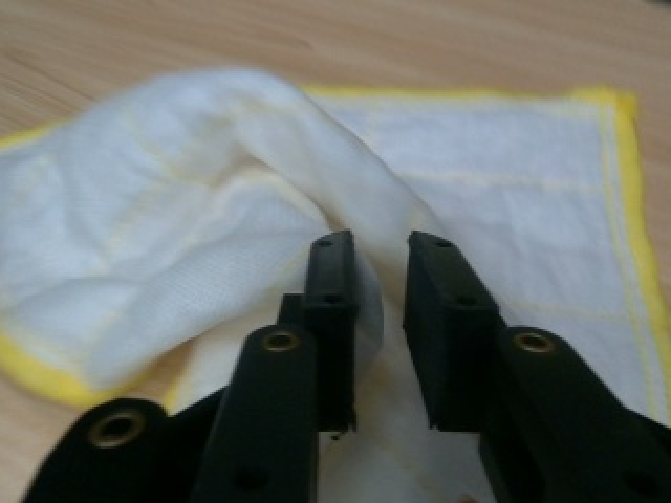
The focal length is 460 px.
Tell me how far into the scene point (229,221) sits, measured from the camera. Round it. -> approximately 15cm
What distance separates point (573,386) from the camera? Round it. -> approximately 6cm
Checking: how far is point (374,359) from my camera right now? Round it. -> approximately 11cm
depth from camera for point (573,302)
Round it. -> approximately 14cm
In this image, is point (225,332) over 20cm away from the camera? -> no
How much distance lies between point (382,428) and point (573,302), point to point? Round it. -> approximately 8cm
